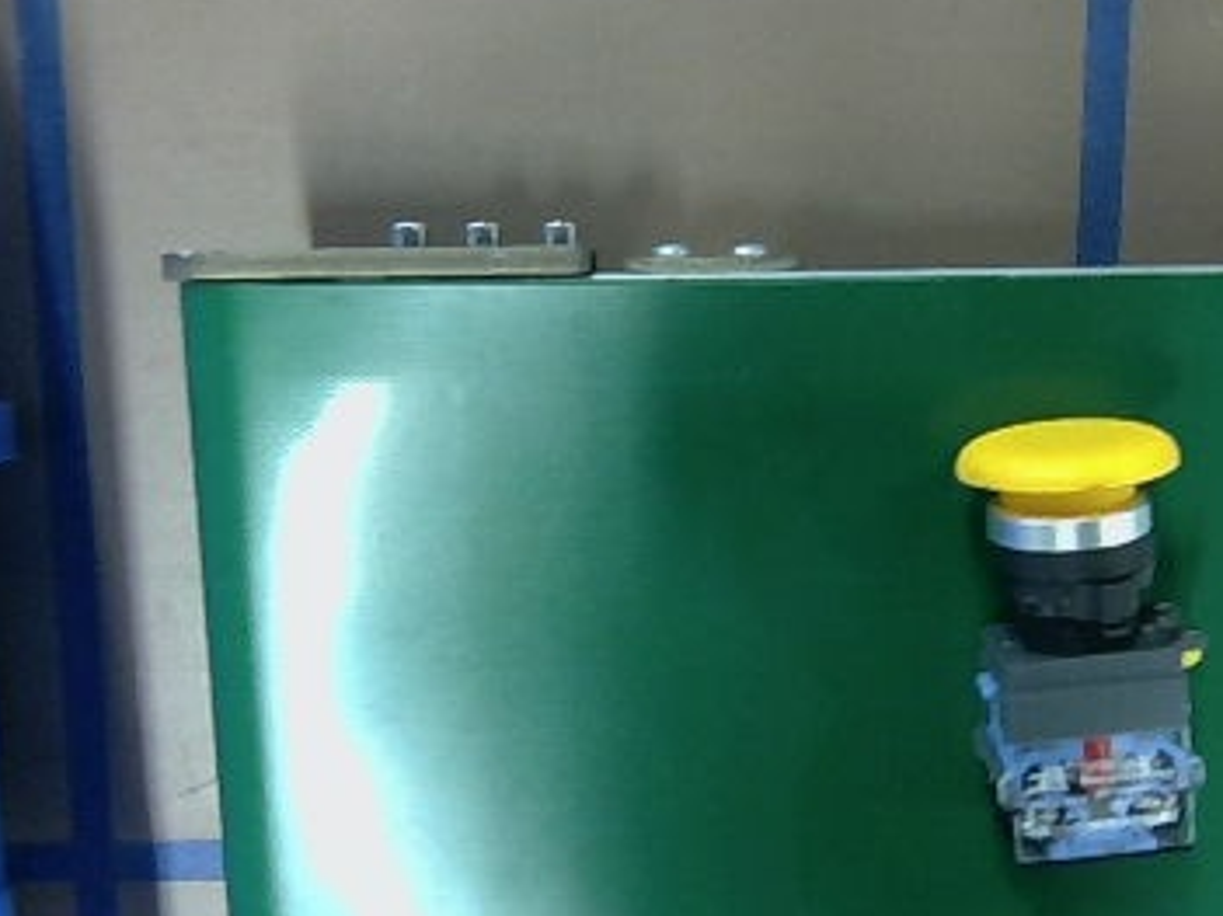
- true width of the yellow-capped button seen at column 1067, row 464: 1.8 centimeters
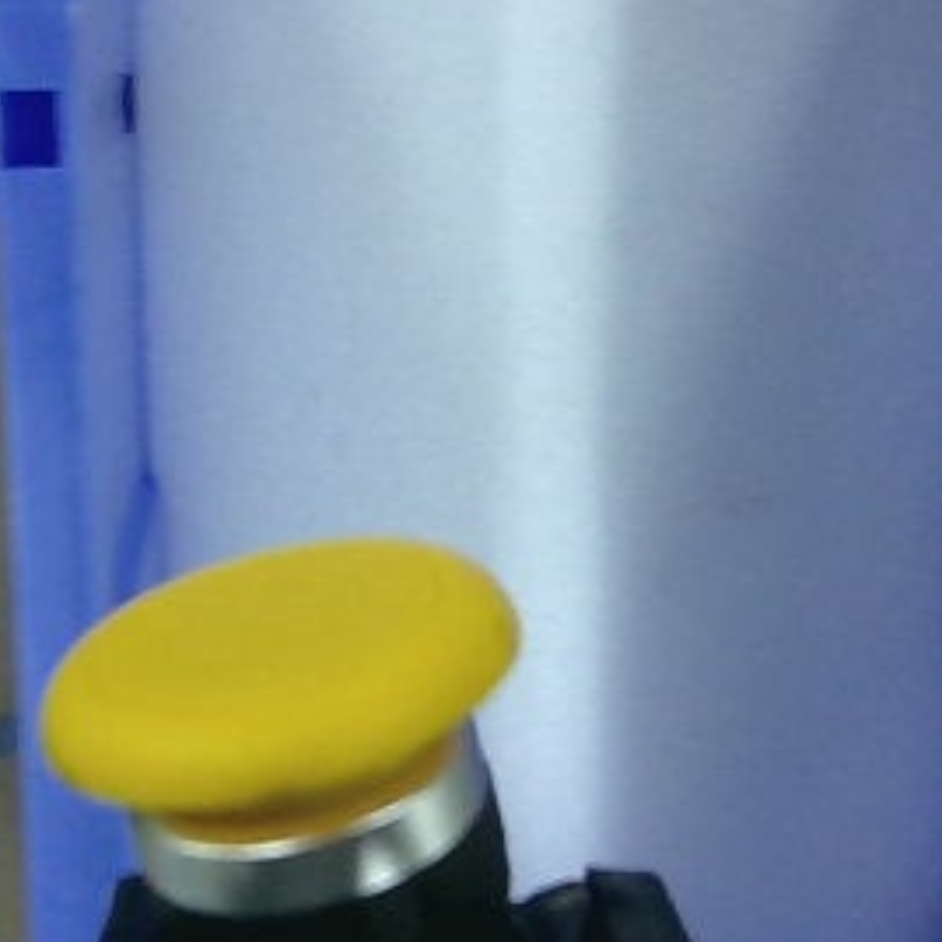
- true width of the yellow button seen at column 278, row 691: 4.2 centimeters
